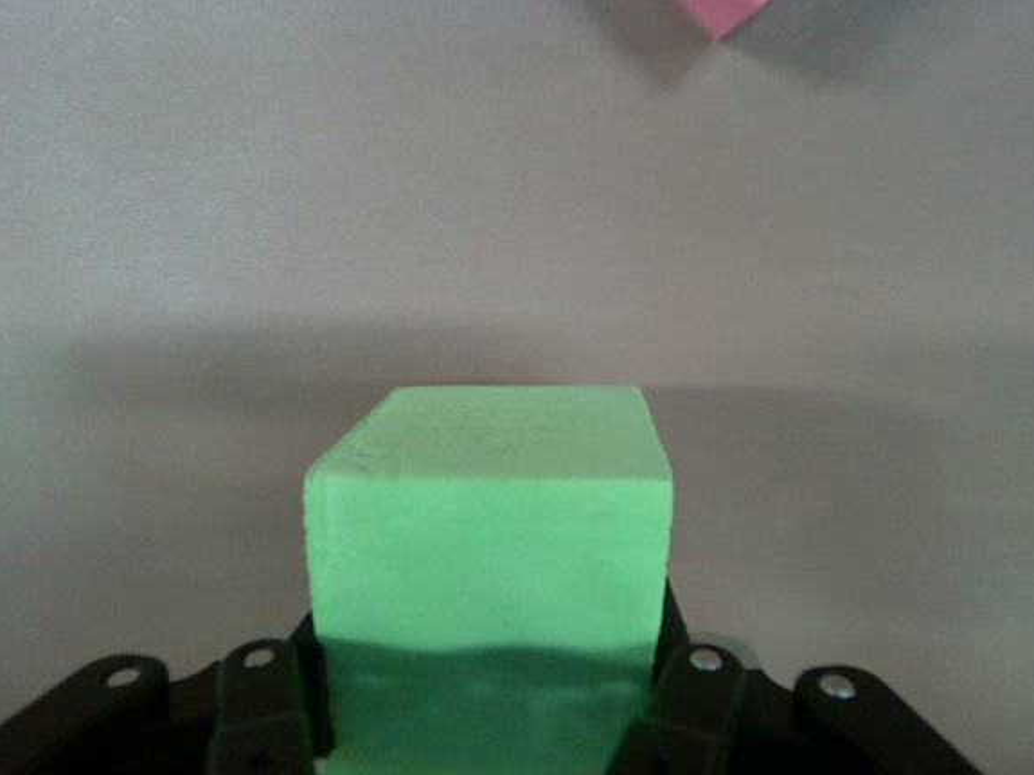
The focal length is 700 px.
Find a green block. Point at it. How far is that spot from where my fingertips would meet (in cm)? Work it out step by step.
Where the fingertips would meet: at (504, 614), depth ≈ 16.4 cm
Green block: at (490, 524), depth ≈ 10.3 cm
Ahead = object depth - fingertip depth = 10.3 - 16.4 = -6.1 cm
Right of the fingertips ≈ 0.2 cm
Down from the fingertips ≈ -3.7 cm
Total distance = √(ahead² + right² + down²) = √((-6.1)² + 0.2² + (-3.7)²) = 7.1 cm
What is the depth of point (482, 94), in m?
0.216
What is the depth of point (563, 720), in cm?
11.0
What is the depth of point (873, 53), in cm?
20.5
